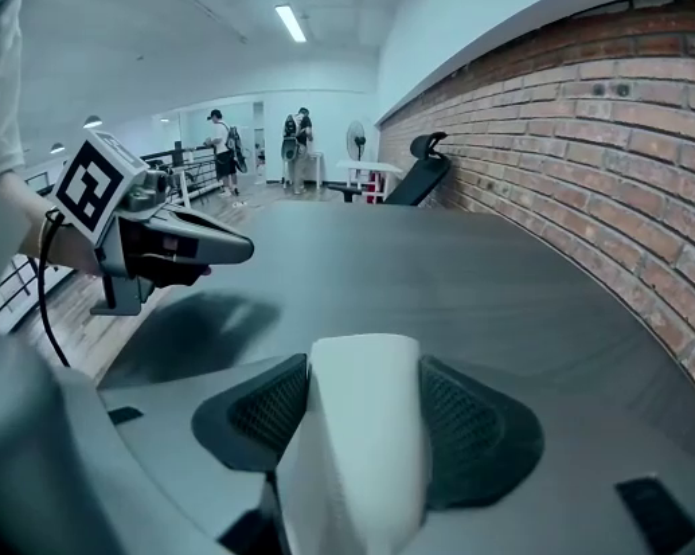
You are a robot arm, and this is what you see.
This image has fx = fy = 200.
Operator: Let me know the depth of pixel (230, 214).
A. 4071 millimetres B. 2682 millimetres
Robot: B
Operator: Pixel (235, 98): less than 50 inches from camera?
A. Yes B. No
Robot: B
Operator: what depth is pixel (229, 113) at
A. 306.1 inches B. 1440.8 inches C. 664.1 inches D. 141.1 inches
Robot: D
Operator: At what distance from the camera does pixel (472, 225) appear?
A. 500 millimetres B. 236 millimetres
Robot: A
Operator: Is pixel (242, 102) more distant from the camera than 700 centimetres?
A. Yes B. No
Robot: B
